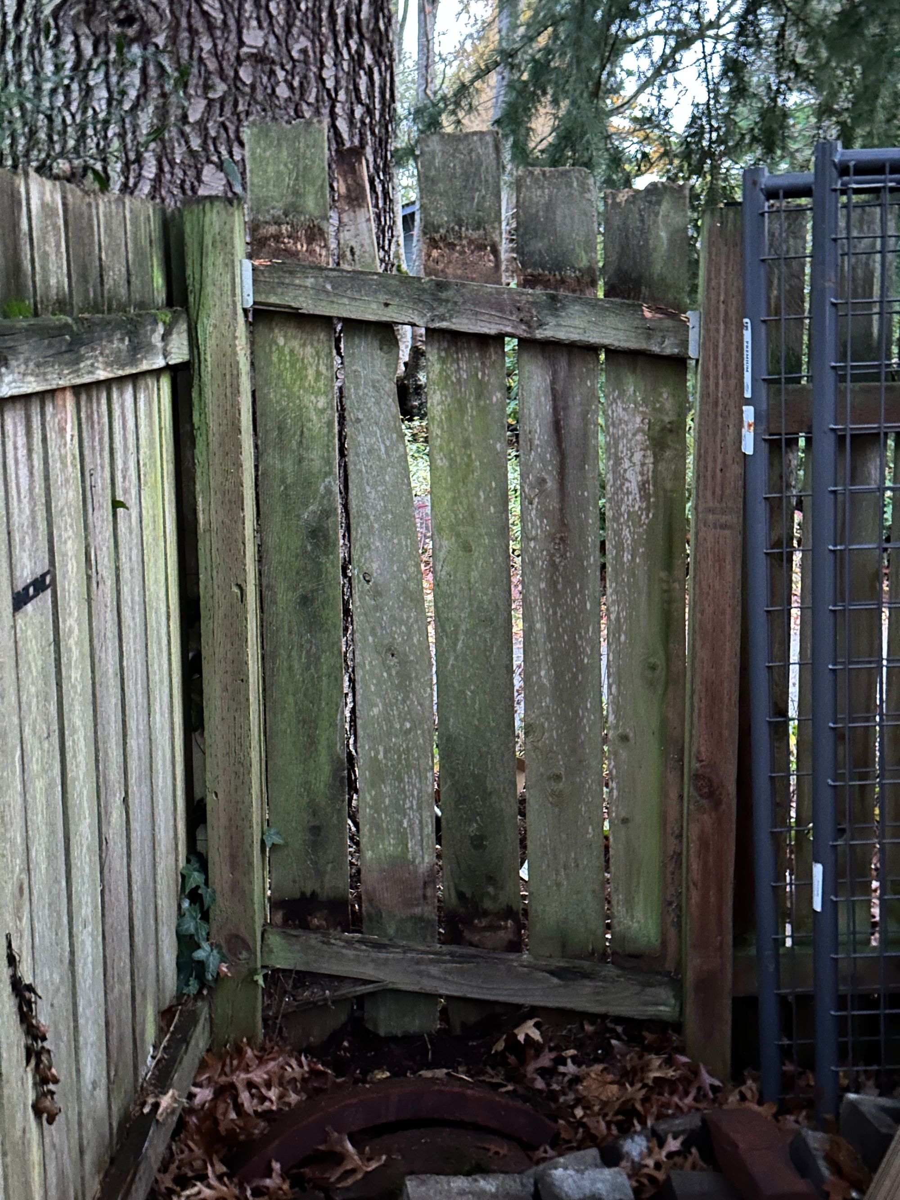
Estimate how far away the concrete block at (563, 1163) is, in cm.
240.6
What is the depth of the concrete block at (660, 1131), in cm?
252.1
